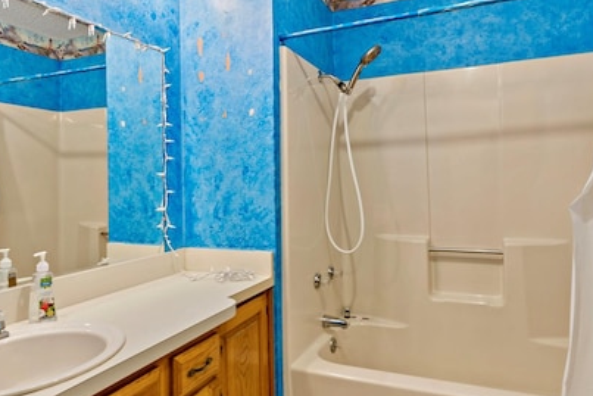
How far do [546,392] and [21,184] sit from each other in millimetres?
2525

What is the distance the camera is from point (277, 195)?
181 cm

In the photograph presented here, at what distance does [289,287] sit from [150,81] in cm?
120

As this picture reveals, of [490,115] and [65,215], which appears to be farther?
[490,115]

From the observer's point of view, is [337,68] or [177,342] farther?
[337,68]

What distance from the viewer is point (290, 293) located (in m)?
1.86

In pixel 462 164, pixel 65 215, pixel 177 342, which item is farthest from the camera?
pixel 462 164

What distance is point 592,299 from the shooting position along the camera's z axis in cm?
125

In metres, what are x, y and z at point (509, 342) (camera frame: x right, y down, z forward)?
(1.15, 0.77, 2.05)

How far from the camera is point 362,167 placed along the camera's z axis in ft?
8.02

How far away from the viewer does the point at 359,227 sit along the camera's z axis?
2.48 metres

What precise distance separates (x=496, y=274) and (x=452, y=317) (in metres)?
0.35

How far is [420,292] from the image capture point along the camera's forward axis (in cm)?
226

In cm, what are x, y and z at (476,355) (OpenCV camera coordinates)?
(100, 86, 212)

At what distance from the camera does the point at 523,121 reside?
2.03 metres

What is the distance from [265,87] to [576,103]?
1.63m

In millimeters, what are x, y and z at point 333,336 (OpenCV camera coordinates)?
(217, 778, 2222)

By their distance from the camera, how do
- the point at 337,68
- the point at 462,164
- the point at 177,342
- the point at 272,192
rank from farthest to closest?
the point at 337,68, the point at 462,164, the point at 272,192, the point at 177,342

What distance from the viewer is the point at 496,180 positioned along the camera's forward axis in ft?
6.90

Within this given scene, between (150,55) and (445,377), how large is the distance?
232 cm

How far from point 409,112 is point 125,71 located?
1.57 meters

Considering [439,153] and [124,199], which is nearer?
[124,199]

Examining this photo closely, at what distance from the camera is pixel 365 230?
96.9 inches
